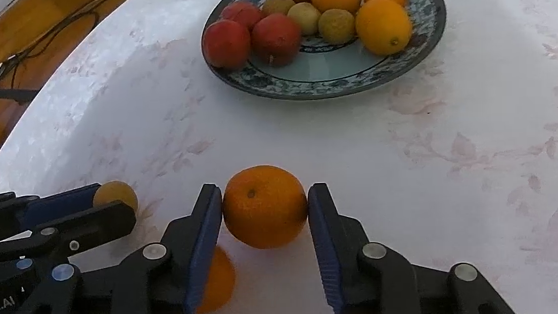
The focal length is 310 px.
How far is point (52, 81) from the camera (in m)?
0.304
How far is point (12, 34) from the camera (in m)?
0.464
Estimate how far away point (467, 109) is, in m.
0.146
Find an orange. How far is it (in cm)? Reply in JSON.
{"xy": [264, 198], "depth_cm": 11.4}
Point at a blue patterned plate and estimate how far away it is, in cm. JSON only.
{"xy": [323, 71], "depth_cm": 18.8}
